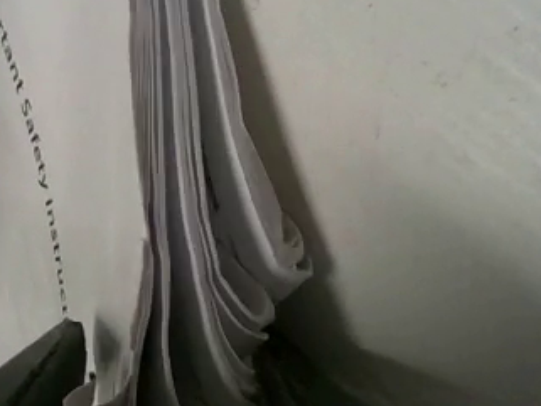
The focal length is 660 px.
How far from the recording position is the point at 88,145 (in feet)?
0.55

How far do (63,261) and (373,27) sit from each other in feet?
0.41

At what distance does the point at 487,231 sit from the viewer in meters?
0.10

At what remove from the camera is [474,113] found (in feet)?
0.32

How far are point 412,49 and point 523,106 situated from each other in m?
0.02

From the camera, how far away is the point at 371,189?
4.50 inches

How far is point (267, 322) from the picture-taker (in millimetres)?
123

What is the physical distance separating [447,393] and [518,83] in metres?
0.05

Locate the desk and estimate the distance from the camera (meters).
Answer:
[501,103], 0.095 meters

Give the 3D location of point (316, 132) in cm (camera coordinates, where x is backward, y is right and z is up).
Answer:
(-12.0, 0.8, 1.2)

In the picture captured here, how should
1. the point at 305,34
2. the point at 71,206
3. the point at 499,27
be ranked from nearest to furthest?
1. the point at 499,27
2. the point at 305,34
3. the point at 71,206

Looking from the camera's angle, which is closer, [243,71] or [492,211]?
[492,211]

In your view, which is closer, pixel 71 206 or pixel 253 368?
pixel 253 368

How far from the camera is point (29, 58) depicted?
185mm

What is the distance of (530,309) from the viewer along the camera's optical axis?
9.9 centimetres

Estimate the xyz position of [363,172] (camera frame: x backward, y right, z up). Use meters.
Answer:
(-0.115, 0.015, 0.005)

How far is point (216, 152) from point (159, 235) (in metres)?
0.02

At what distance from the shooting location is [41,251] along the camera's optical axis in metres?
0.21
